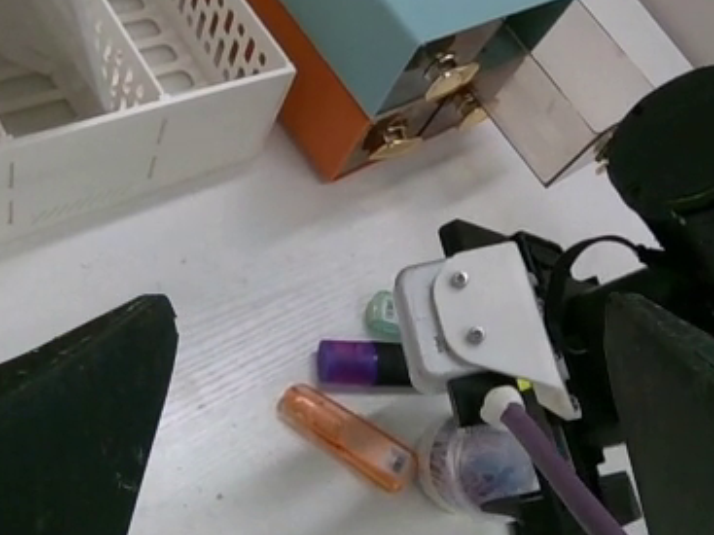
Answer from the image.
Query: Could you tell me how far apart the point at (471, 413) and the point at (214, 164) really are?
Result: 29.2 cm
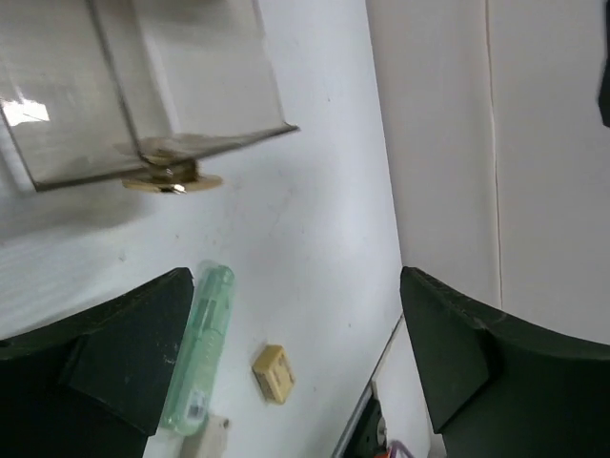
Query: Could you tell me how far apart the point at (327, 60) and the point at (347, 169) really are?
Result: 11.0 cm
